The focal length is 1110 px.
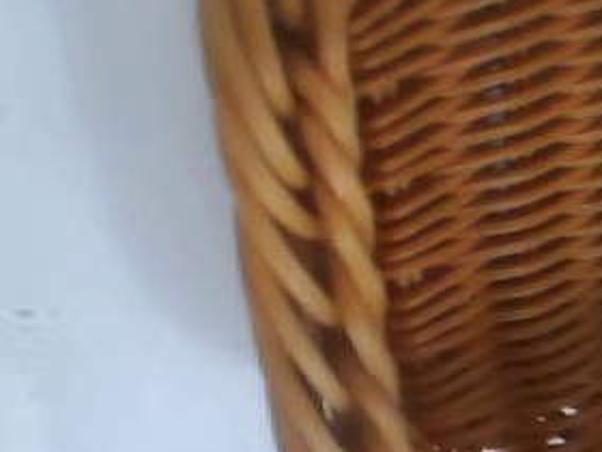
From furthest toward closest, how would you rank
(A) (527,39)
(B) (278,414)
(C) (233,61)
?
(A) (527,39)
(B) (278,414)
(C) (233,61)

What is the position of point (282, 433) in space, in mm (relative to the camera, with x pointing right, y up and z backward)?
(-2, -24, -130)

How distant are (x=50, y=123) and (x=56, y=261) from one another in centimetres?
2.8

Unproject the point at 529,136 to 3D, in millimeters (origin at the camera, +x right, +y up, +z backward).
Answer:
(44, 17, -210)

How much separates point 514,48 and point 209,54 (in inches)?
4.13

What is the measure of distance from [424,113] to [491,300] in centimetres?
4.5

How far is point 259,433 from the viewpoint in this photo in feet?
0.805

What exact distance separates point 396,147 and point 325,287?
0.086 meters

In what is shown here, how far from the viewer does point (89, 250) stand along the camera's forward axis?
0.719 ft

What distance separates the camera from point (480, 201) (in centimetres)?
21.4

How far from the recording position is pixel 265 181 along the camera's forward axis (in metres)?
0.113

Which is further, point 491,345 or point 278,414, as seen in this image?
point 491,345

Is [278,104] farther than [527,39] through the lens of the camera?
No

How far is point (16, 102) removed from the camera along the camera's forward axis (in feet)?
0.671

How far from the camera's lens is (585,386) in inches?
9.44

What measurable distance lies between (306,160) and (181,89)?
102 millimetres

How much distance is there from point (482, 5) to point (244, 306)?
80mm

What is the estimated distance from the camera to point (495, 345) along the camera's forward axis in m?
0.230

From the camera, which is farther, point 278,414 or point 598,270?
point 598,270

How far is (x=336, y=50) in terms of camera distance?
0.355ft

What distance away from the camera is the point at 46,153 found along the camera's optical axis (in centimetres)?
21.0

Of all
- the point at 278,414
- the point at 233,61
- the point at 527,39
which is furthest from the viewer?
the point at 527,39

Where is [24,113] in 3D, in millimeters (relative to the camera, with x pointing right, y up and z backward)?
(-50, 21, -206)
